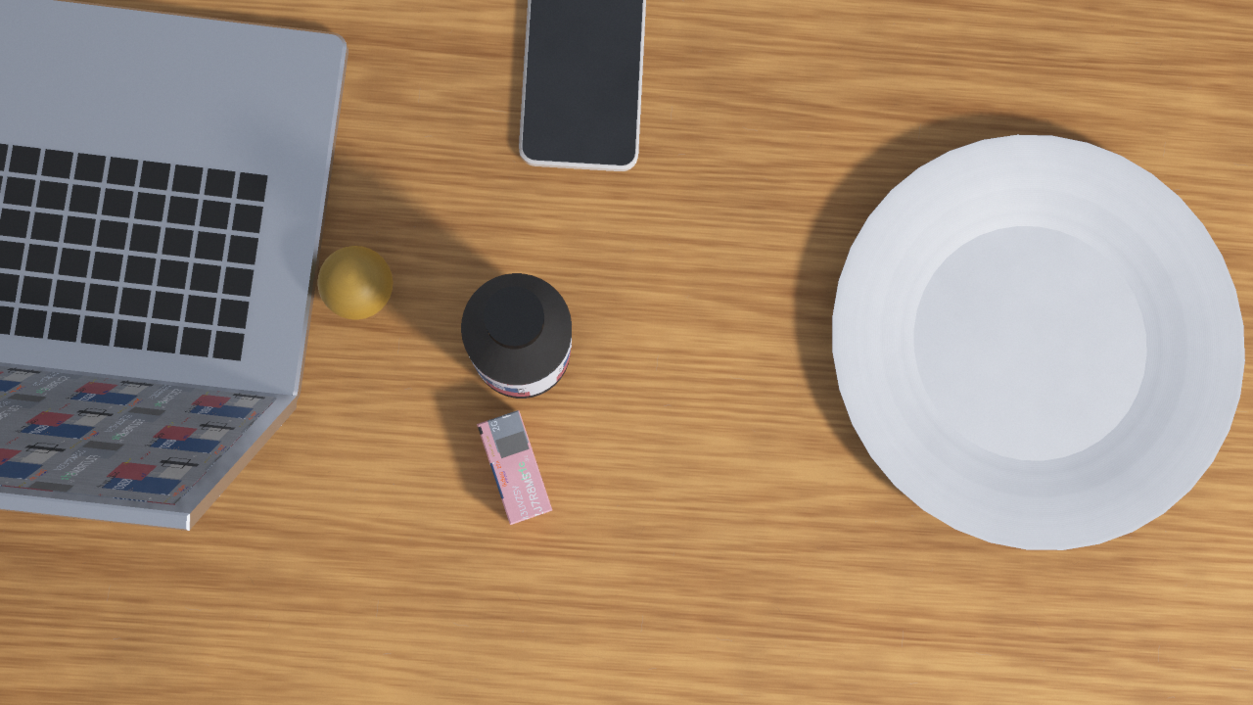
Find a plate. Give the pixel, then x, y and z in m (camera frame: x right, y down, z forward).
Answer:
(1038, 342), at (0.249, -0.006, 0.820)

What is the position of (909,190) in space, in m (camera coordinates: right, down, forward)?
(0.170, -0.097, 0.812)

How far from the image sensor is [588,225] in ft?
2.687

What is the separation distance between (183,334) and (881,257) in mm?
413

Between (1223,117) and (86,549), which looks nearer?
(86,549)

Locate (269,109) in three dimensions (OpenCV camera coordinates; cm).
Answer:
(-21.2, -14.5, 80.6)

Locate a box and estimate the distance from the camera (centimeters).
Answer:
[514, 467], 77.3 centimeters

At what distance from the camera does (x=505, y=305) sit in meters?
0.673

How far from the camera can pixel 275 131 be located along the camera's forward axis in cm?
80.4

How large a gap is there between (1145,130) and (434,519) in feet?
1.634

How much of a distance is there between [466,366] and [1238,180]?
491 mm

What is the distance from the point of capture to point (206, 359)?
2.579 ft

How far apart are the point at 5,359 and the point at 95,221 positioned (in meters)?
0.094

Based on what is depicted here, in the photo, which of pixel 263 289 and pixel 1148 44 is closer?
pixel 263 289

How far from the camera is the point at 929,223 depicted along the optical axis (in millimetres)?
818

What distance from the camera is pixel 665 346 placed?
2.665 ft

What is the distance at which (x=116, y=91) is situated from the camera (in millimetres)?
803

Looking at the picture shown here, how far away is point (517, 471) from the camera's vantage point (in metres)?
0.773
